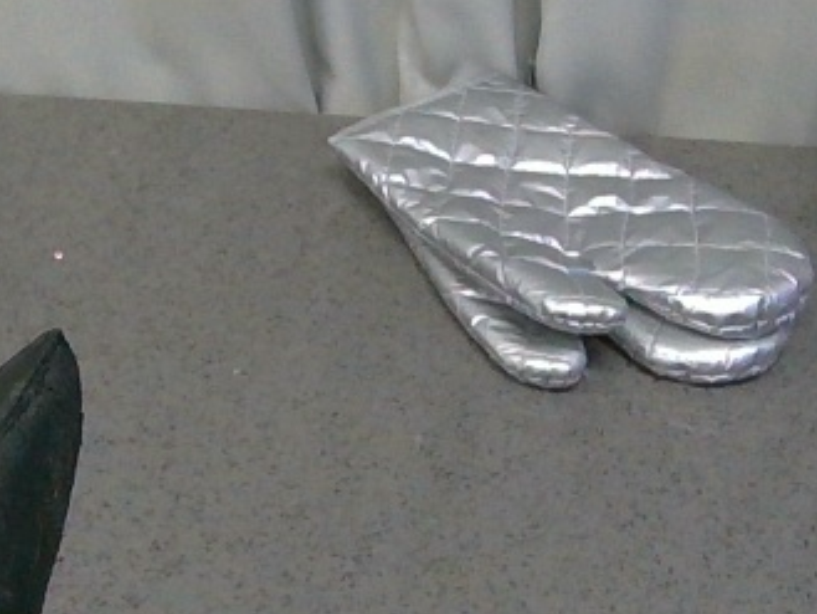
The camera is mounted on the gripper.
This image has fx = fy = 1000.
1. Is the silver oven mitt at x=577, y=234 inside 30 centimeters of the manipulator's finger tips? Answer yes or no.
no
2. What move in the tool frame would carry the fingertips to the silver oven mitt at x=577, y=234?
9.2 centimeters right; 23.2 centimeters down; 37.0 centimeters forward
